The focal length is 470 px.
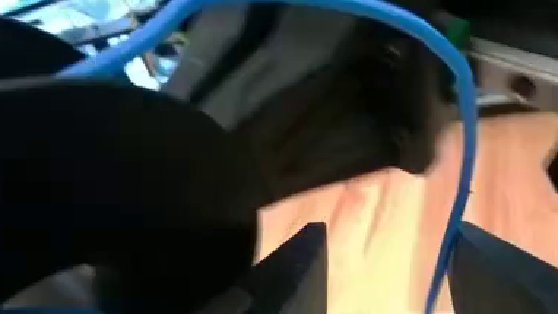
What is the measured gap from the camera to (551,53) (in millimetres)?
95

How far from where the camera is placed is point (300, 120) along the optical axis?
0.347 feet

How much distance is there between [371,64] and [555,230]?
338 mm

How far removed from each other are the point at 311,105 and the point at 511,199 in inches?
14.55

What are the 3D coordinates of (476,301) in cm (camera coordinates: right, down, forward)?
(3.6, 2.6, 8.1)

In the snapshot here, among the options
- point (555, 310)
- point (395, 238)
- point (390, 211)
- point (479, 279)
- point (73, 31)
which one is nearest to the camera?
point (555, 310)

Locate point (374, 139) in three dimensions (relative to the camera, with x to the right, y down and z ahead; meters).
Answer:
(0.025, -0.005, 0.121)

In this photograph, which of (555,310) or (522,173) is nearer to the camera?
(555,310)

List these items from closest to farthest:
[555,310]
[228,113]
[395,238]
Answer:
[555,310] < [228,113] < [395,238]

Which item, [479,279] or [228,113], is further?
[228,113]

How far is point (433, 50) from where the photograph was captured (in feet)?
0.314

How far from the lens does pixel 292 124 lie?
105 millimetres

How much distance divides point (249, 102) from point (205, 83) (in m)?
0.014

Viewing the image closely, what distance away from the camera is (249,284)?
0.075m

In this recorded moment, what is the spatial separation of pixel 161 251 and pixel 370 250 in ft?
1.151

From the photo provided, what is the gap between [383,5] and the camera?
90 mm

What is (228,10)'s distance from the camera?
0.387 ft

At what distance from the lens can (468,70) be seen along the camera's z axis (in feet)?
0.337

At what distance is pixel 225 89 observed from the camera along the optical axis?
105mm

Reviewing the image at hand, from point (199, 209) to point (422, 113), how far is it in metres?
0.055

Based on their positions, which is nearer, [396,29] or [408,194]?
[396,29]

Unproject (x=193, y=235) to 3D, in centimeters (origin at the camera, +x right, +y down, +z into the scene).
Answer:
(-1.7, 1.6, 9.9)

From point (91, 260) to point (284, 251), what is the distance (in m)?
0.034
